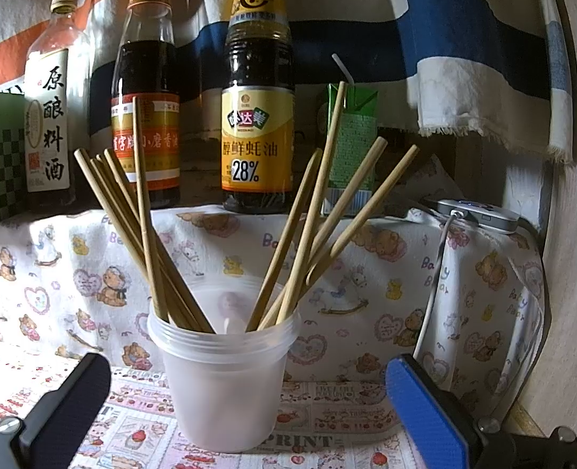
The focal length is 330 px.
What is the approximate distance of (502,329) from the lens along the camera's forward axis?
0.911ft

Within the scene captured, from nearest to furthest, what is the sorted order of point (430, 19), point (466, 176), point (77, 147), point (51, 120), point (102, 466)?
point (102, 466), point (430, 19), point (51, 120), point (77, 147), point (466, 176)

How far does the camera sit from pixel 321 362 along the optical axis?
0.27 meters

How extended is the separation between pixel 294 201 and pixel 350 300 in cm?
9.3

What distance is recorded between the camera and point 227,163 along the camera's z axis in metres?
0.25

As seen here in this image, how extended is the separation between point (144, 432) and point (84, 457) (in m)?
0.05

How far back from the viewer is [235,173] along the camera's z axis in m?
0.25

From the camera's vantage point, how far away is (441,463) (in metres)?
0.06

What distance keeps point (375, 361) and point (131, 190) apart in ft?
0.82

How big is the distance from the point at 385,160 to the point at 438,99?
0.15 metres

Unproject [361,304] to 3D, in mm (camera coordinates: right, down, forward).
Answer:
(60, 56, 258)

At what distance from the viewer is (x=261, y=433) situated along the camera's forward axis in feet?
0.65

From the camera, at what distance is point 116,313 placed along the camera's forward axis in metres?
0.25

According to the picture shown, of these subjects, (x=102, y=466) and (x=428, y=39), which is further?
(x=428, y=39)

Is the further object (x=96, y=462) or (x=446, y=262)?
(x=446, y=262)

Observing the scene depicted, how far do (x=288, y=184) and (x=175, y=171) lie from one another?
0.10 m

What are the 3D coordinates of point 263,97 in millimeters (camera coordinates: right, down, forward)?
(-17, -105, 233)

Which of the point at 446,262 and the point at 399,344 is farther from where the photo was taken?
the point at 399,344

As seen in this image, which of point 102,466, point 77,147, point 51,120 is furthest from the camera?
point 77,147

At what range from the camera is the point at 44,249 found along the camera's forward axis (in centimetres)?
23.5

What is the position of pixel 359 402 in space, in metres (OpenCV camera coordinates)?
(0.065, 0.143, 0.249)

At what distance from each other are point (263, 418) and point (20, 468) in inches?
7.08

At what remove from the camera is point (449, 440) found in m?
0.06
